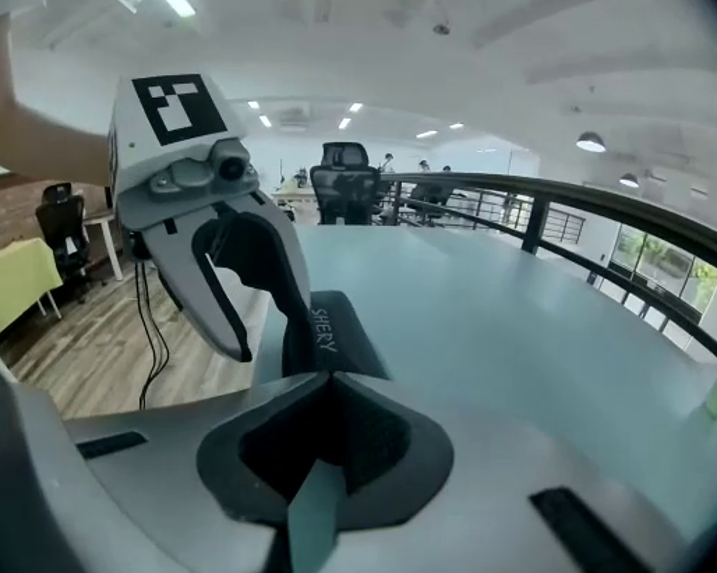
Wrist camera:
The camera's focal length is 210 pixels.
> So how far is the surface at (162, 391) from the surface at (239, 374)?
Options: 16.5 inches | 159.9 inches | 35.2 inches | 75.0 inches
16.5 inches
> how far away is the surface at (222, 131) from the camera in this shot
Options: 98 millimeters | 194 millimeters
98 millimeters
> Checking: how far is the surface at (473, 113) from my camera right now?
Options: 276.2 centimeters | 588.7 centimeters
276.2 centimeters
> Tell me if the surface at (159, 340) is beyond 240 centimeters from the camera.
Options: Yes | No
No
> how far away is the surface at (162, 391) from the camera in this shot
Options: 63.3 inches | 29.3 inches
29.3 inches
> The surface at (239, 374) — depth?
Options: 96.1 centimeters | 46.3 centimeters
96.1 centimeters
